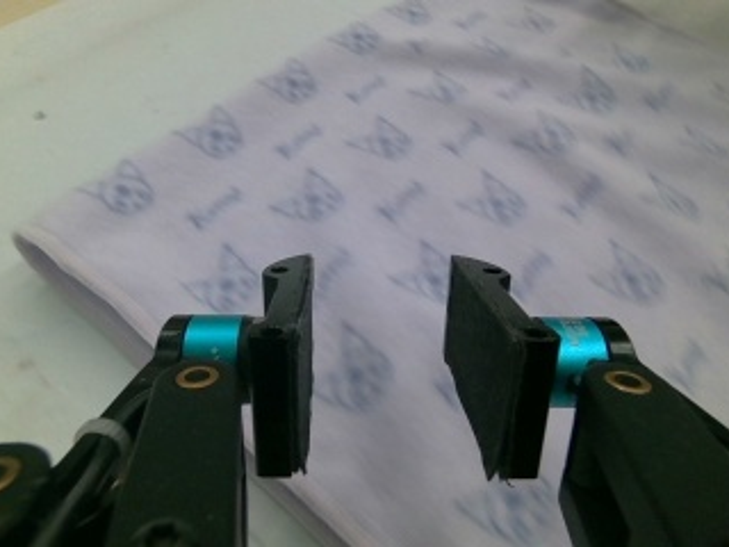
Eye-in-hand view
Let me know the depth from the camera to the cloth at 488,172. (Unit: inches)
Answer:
9.4 in
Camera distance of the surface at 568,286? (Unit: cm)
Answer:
20.4 cm
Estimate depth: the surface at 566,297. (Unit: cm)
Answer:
20.1 cm
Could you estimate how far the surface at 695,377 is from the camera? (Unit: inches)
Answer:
7.3 in
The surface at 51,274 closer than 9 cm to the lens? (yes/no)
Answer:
no
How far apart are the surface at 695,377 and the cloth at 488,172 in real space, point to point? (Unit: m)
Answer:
0.118 m
